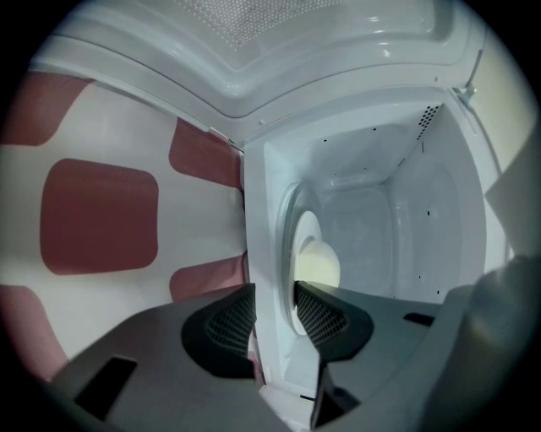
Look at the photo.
Input: does the spot at pixel x=170, y=225 exceed 4 cm in distance from the camera
Return a boolean.
Output: True
Input: Given the spot at pixel x=294, y=176 and the spot at pixel x=321, y=310, return the one farther from the camera.
Output: The spot at pixel x=294, y=176
Input: Based on this photo, what's the distance between the spot at pixel x=366, y=136 and the spot at pixel x=237, y=182?
Output: 16.5 cm
Input: Could you check if the spot at pixel x=237, y=182 is closer to the camera than 8.4 cm? Return a boolean.
Output: False
Input: What's the distance to the spot at pixel x=325, y=136 from the camera position?
Output: 10.6 cm
